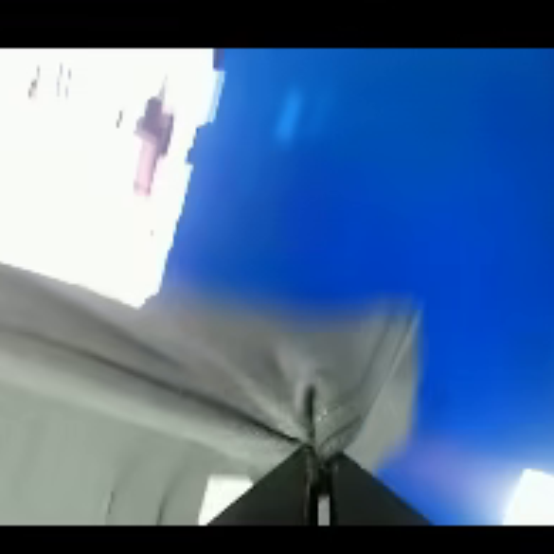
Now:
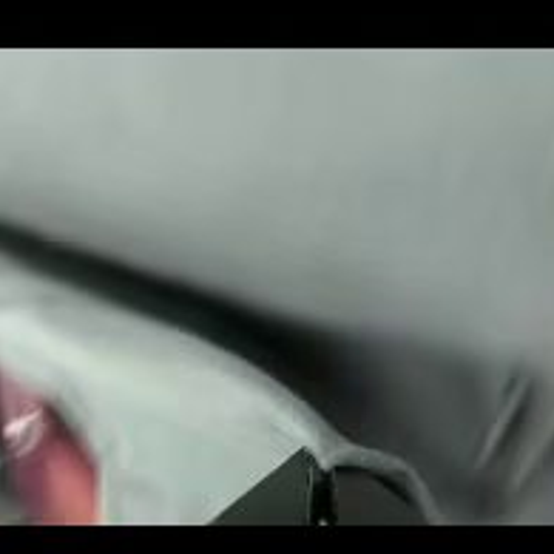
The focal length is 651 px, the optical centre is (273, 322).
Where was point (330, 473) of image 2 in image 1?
on the gripper
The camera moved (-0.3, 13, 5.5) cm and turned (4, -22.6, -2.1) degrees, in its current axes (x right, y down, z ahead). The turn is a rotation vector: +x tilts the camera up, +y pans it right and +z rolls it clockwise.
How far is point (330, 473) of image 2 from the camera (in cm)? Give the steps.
In image 1: it moves with the camera, so can't triangulate
Estimated depth ≈ 16.9 cm
